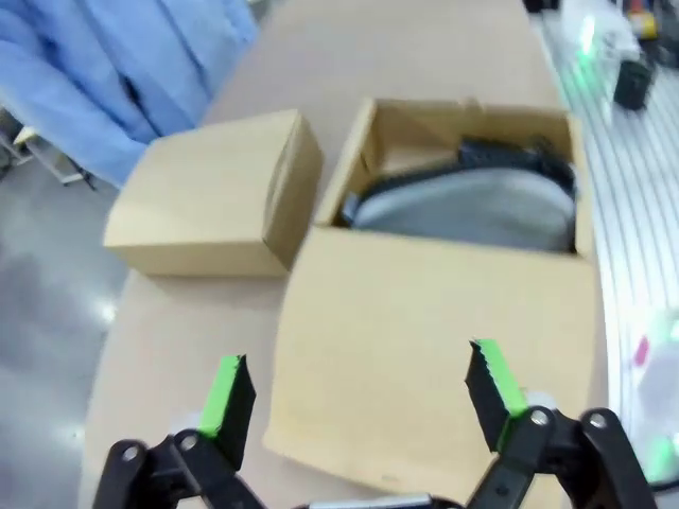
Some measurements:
Prompt: Judging by depth only, is the open brown cardboard box at x=424, y=339 nearer to the viewer than point x=556, y=51? Yes or no?
Response: yes

Prompt: Which has the larger distance to the camera, point x=456, y=66 or point x=293, y=250?
Response: point x=456, y=66

Prompt: Looking at this photo, would you say point x=517, y=312 is nearer to the camera than point x=139, y=182? Yes or no?
Response: yes

Prompt: what is distance of point x=552, y=426 to the camera
Roughly is fine. Spell it out.
Response: three inches

Prompt: Depth to point x=458, y=358, please. Roughly is fine. Spell it out.
Response: ten inches

Prompt: What is the Euclidean distance between the open brown cardboard box at x=424, y=339 and point x=139, y=182? Roughly is fine. Spell it out.
Response: sixteen inches

Prompt: how far is point x=556, y=51 from point x=552, y=426 in real life
Roughly is fine. Spell it out.
Response: thirty-six inches

Prompt: Can you measure point x=293, y=250 to point x=456, y=66? Roughly is fine. Spell it out.
Response: sixteen inches

